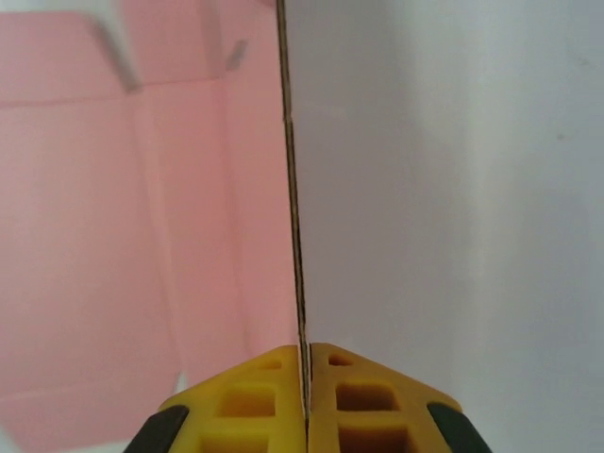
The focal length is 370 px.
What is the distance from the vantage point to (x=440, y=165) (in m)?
0.190

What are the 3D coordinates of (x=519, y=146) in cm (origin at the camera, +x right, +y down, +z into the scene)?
(11.5, -4.2, 19.4)

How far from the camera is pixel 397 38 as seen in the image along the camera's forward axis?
6.94 inches

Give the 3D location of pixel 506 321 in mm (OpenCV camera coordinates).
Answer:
(117, 55, 211)

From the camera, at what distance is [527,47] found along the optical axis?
186mm

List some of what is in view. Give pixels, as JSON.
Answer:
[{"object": "pink sheet", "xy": [142, 236]}]

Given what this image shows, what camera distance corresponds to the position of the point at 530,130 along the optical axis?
19.3cm

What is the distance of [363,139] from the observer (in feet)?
0.598

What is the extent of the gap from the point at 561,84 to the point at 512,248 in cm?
9.0

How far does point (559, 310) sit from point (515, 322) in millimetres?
28

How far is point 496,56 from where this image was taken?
18.4cm

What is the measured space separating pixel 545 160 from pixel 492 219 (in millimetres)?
42

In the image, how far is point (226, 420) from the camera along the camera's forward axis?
0.199ft

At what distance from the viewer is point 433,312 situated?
0.668 ft

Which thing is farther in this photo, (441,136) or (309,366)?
(441,136)

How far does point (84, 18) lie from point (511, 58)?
19.9cm

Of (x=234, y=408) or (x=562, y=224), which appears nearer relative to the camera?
(x=234, y=408)
